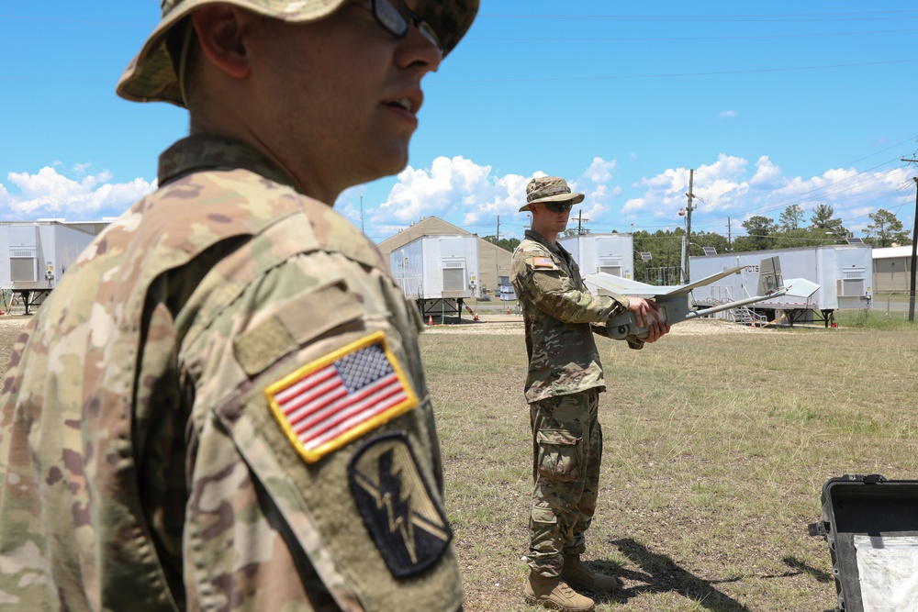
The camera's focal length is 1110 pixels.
Estimate the distance from the camera to the camouflage trousers seen at (563, 477). Use cm. Answer: 452 centimetres
Which of the surface at (245, 360) and the rq-11 raven drone seen at (681, 296) is at the greater distance from the camera? Answer: the rq-11 raven drone seen at (681, 296)
The camouflage uniform seen at (562, 395) is how far from the camera? Use cm. Answer: 455 centimetres
From where the camera is, is the camouflage boonie hat seen at (549, 192) the more distant one compared to the surface at (277, 37)? Answer: yep
what depth is the tan combat boot seen at (586, 576) at
Use cm. Answer: 478 centimetres
Q: distance between the camouflage trousers seen at (563, 477) and the camouflage boonie hat seen at (549, 192)? Use cm. Answer: 123 centimetres
What depth would a depth sensor at the camera report for the surface at (260, 407)? Use cm. Answer: 209 centimetres
What's the z-distance of the surface at (9, 461) from the camera? Use cm. Answer: 230 centimetres
